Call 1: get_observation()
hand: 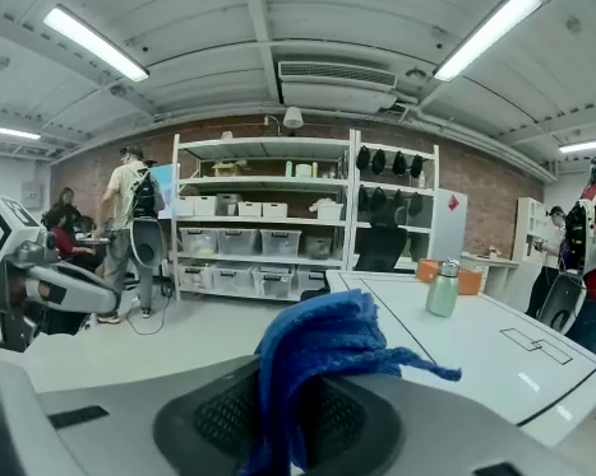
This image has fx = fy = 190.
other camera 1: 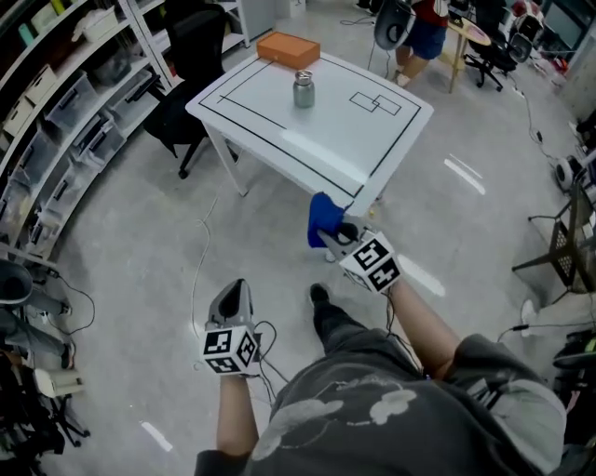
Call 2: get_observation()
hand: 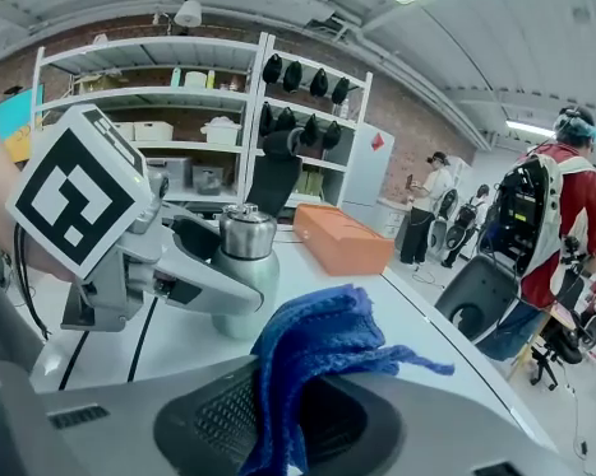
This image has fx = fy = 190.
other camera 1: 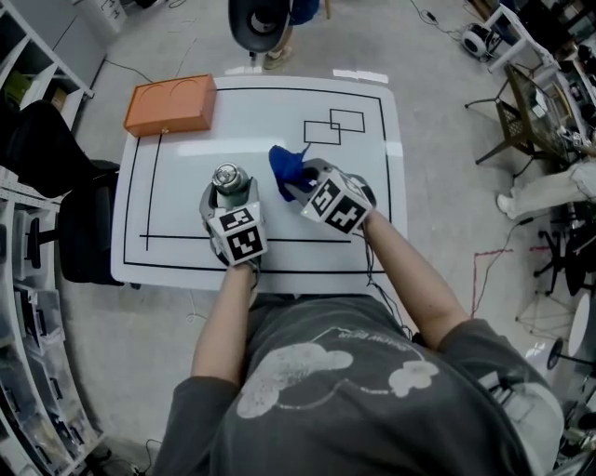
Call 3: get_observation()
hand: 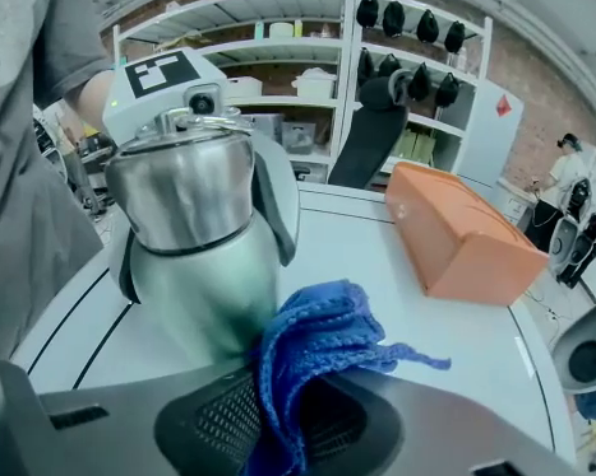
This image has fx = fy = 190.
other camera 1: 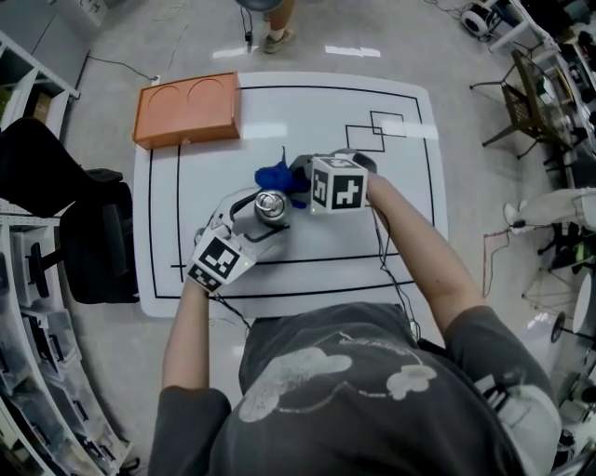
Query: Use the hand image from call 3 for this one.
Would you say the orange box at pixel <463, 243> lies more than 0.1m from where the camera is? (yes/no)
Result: Yes
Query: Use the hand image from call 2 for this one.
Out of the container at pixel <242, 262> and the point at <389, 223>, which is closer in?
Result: container at pixel <242, 262>
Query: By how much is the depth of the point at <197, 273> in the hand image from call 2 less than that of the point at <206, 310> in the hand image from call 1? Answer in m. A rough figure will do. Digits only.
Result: 1.8
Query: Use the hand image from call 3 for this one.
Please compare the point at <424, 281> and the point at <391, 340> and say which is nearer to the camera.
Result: point at <391, 340>
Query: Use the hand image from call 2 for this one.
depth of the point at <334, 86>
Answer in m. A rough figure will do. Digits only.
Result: 1.7
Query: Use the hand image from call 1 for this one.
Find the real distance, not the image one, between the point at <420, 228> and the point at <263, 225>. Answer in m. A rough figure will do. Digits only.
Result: 1.8
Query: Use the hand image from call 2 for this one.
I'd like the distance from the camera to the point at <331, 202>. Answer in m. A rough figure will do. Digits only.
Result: 2.1
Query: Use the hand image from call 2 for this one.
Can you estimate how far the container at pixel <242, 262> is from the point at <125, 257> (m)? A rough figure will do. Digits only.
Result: 0.1
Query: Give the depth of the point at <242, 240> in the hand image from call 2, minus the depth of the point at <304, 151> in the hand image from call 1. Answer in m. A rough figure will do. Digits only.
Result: -2.2
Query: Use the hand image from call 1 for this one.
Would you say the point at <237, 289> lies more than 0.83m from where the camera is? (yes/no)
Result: Yes
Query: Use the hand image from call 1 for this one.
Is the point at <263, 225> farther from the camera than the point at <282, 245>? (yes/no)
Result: Yes
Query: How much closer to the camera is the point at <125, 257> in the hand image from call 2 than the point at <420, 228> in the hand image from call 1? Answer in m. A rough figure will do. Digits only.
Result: 1.9
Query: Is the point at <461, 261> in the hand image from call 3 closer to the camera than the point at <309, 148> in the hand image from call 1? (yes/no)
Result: Yes
